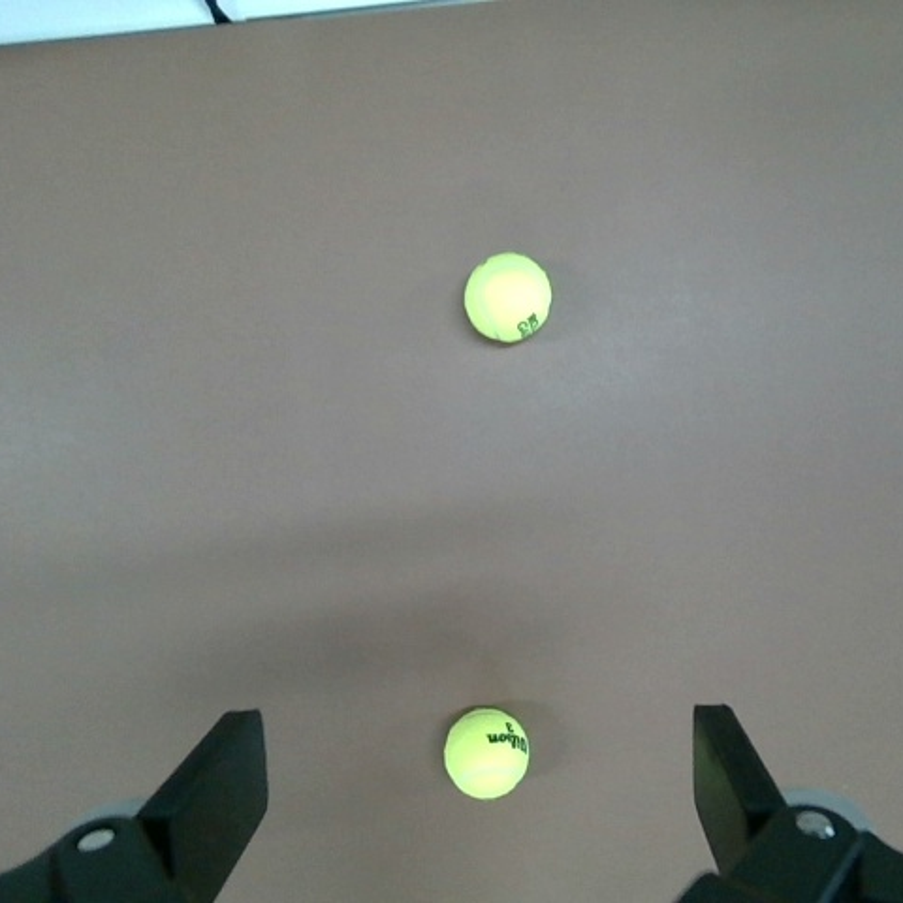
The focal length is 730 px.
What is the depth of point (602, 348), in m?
0.605
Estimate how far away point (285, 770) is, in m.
0.611
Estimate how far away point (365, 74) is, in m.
0.591
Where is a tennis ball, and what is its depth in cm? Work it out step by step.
Location: (488, 751)
Opposite edges: (486, 708), (486, 798)
Size in the image = 798 - 708 = 90 px
Physical size ≈ 6.6 cm
Depth = focal length × physical size / size in the image = 730 × 6.6 / 90 = 53.5 cm
